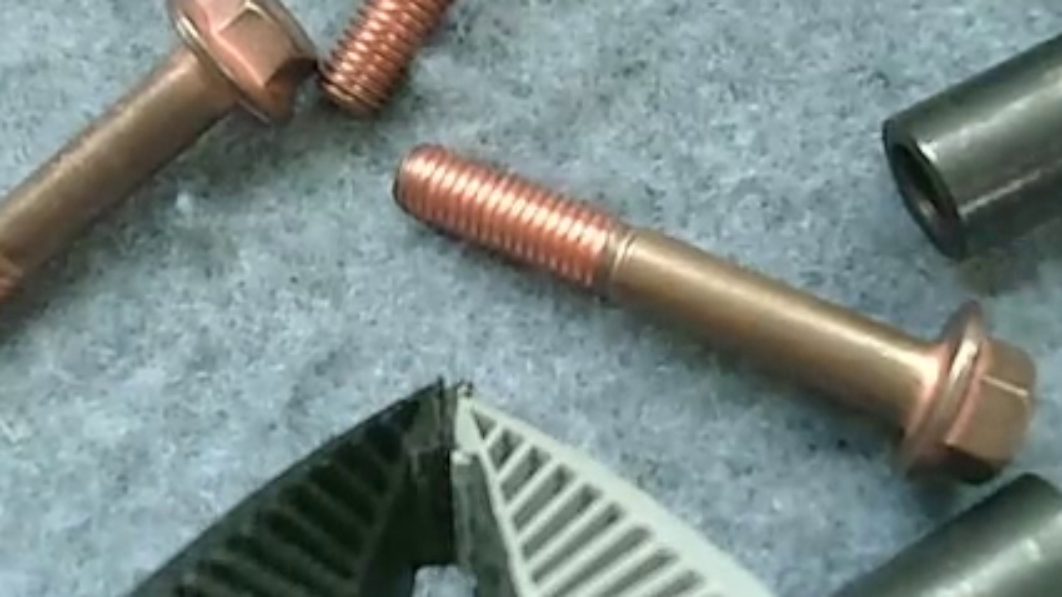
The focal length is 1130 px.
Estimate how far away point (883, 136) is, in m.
0.131
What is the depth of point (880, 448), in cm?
13.4
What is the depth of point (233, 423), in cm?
14.5
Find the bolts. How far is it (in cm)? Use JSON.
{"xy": [718, 305], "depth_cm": 12.8}
